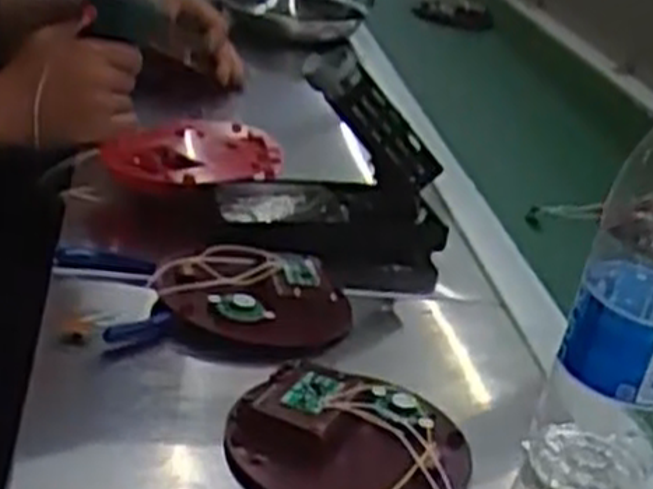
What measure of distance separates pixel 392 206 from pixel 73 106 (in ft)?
1.018

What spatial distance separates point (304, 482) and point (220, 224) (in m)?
0.277

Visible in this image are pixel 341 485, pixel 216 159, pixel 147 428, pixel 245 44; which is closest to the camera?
pixel 341 485

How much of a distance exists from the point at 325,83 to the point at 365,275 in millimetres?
130

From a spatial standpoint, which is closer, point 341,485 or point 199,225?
point 341,485

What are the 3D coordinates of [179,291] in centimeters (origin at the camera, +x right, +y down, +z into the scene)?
(-8.8, 2.8, 62.5)

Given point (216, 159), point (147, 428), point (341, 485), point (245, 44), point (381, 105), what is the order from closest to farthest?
point (341, 485) → point (147, 428) → point (381, 105) → point (216, 159) → point (245, 44)

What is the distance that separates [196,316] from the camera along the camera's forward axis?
0.617 metres

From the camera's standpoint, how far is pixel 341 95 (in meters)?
0.712

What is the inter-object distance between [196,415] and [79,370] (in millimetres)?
81

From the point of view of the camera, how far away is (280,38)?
1.334 m

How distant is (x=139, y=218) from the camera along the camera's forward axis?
76.2 centimetres

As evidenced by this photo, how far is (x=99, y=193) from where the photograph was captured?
2.575ft

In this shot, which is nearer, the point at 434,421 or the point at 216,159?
the point at 434,421

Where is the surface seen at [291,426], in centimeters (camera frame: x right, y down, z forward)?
(-1.7, 8.9, 50.7)

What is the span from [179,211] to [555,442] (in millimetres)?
315

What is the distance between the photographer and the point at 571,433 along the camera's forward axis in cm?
54.7

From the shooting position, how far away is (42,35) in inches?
32.76

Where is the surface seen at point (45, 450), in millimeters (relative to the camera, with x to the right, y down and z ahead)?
(-140, 102, 511)

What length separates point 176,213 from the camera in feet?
2.398

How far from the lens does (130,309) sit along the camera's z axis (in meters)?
0.666

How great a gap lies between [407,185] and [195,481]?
1.119 feet

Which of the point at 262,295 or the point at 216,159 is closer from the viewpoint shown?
the point at 262,295
